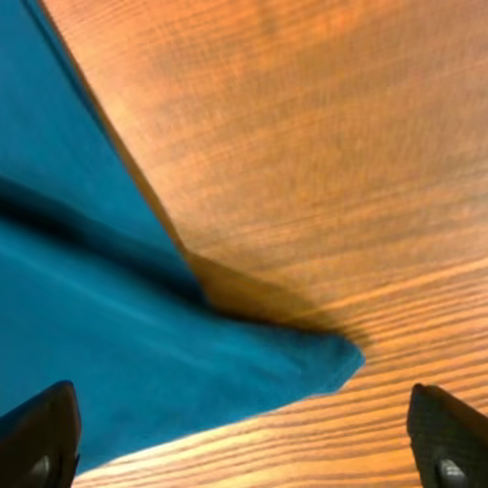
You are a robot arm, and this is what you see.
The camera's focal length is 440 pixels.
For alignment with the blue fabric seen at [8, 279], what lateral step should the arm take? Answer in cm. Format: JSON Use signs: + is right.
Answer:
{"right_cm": -13.9}
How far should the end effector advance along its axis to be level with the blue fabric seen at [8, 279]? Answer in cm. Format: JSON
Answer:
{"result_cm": 14.3}
